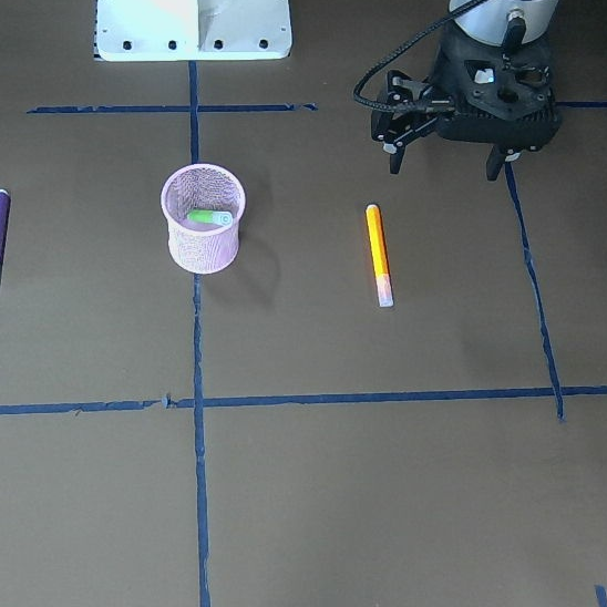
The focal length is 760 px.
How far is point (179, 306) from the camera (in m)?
0.881
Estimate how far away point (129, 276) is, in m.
0.894
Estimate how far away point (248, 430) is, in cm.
82.1
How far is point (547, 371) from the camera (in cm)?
87.5
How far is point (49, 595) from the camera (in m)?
0.750
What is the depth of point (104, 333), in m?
0.863
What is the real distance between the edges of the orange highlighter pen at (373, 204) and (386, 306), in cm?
13.2
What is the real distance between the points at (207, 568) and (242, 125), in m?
0.546
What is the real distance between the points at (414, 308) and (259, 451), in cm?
24.8
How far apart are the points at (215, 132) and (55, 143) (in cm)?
20.2
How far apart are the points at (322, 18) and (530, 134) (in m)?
0.603
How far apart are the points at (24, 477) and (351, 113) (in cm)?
60.7
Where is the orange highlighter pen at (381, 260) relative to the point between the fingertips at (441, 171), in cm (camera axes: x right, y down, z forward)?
-2.5, 7.3, 18.6
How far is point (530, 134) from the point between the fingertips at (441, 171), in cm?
18.2
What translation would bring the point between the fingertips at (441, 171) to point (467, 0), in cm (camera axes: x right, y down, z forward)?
-2.6, -8.9, -18.1
